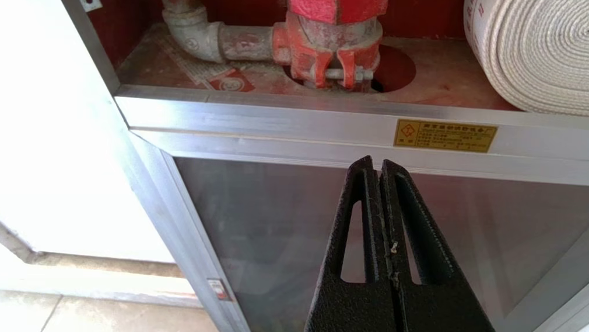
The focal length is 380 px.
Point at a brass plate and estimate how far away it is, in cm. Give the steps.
Location: (444, 135)
Opposite edges: (395, 132), (492, 139)
Size in the image = √((492 − 395)² + (139 − 132)²) = 97 px
Actual size ≈ 9.3 cm
Distance = focal length × actual size ÷ size in the image = 380 × 9.3 ÷ 97 = 36.4 cm
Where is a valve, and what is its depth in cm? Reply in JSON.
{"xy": [335, 5], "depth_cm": 32.0}
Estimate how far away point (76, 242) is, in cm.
99.6
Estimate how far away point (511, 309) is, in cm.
67.0
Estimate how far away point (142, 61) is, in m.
0.416
